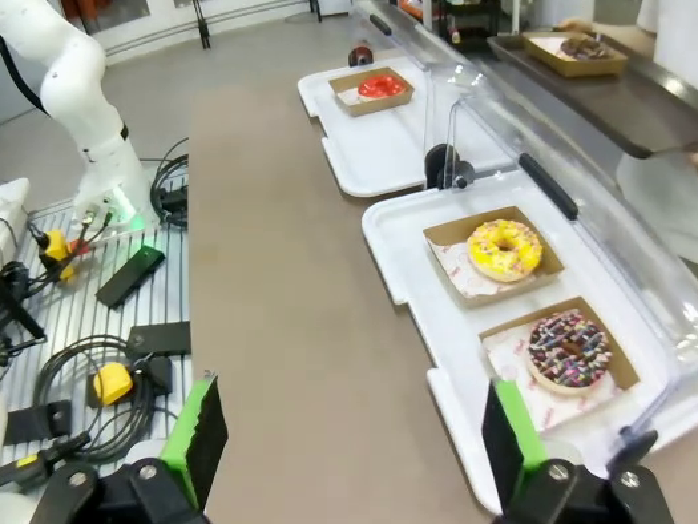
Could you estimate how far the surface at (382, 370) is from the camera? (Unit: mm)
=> 532 mm.
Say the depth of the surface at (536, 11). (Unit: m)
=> 3.294 m.
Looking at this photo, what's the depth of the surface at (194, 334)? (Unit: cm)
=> 59.1 cm.
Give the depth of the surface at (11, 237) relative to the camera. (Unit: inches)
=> 37.2 in.
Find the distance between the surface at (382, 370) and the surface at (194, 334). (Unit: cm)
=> 24.4 cm.
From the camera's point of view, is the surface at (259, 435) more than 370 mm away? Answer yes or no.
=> Yes.
